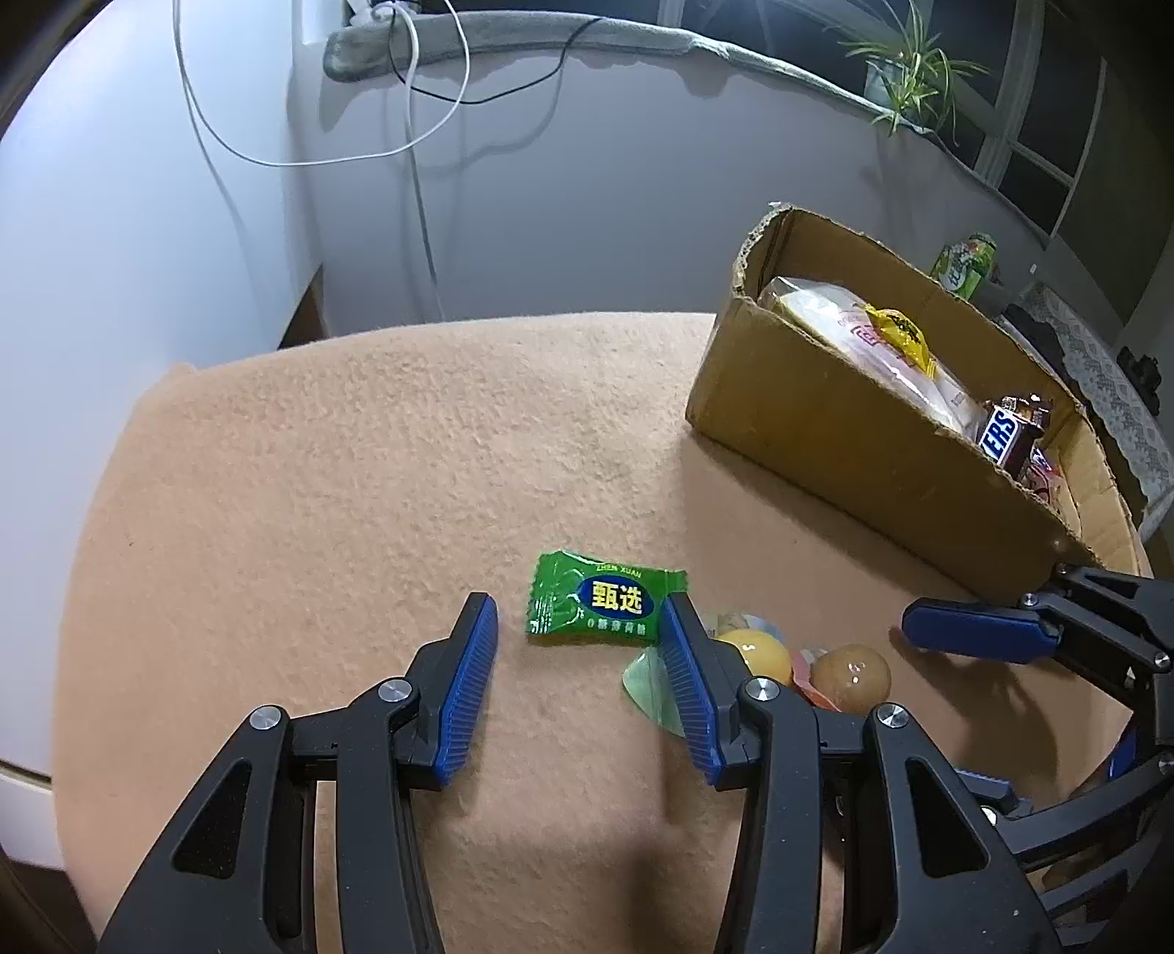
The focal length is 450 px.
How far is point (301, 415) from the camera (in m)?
0.16
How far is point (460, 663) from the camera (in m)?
0.09
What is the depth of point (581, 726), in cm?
10.7
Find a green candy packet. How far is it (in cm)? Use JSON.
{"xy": [607, 604], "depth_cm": 11.9}
